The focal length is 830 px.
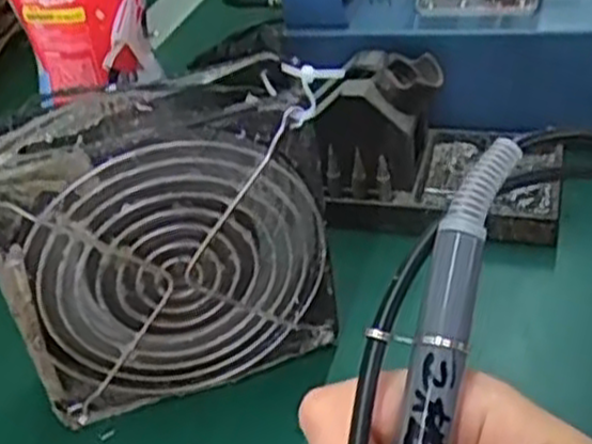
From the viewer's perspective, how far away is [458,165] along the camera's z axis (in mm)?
444

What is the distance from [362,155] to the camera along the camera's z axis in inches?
15.75

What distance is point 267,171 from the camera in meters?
0.296

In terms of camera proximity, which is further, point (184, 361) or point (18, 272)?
point (184, 361)

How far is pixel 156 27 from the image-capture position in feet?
3.015

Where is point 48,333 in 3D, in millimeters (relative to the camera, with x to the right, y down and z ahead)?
(-90, 41, 303)

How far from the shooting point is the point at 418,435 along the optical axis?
0.654 feet

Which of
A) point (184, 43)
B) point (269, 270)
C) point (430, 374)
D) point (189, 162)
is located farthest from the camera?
point (184, 43)

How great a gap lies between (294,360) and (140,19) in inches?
6.81

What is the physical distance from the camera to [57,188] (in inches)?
10.82

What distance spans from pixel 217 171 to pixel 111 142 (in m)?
0.037

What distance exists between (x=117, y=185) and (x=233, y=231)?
47 millimetres

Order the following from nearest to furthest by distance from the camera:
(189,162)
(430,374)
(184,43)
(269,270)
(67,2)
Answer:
1. (430,374)
2. (189,162)
3. (269,270)
4. (67,2)
5. (184,43)

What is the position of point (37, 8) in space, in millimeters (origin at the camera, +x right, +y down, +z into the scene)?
(-111, -92, 361)

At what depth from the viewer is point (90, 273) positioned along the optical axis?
295 mm

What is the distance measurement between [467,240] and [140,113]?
0.131 meters

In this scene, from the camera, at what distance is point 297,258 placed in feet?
1.049

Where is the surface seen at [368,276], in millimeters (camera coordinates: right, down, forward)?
(33, 25, 379)

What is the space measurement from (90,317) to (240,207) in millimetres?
69

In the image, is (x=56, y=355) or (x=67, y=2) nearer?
(x=56, y=355)

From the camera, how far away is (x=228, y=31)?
0.597m

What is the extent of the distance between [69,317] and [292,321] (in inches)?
3.46

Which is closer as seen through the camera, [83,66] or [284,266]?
[284,266]
